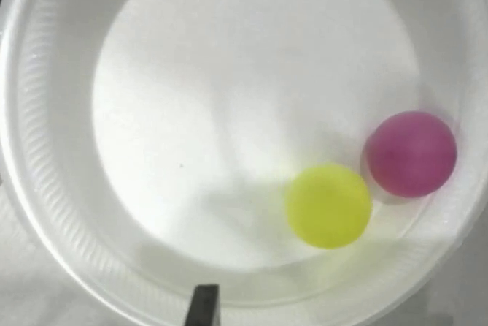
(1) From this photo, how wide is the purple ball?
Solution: approx. 1.6 inches
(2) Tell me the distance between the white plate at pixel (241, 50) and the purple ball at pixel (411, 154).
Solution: approx. 3.5 inches
